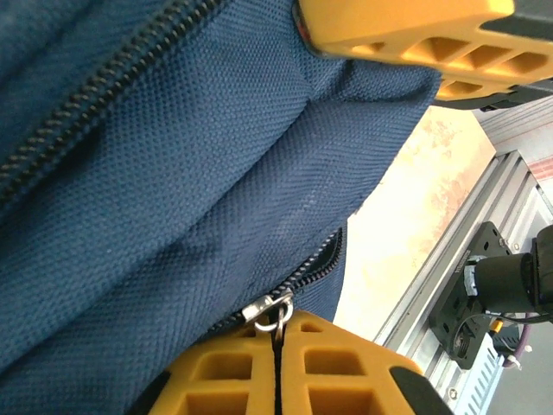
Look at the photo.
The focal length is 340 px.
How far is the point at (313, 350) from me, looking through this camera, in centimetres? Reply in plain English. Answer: The camera is separated from the point at (313, 350) by 7.1 centimetres.
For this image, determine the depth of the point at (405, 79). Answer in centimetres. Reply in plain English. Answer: From where the picture was taken, the point at (405, 79) is about 8.4 centimetres away.
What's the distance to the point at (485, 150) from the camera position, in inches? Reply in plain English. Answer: The point at (485, 150) has a depth from the camera of 20.5 inches.
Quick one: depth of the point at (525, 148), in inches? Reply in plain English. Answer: The point at (525, 148) lies at roughly 22.5 inches from the camera.
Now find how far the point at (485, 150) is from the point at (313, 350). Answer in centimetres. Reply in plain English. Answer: The actual distance between the point at (313, 350) and the point at (485, 150) is close to 56.5 centimetres.
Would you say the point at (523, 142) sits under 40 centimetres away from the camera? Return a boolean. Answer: false
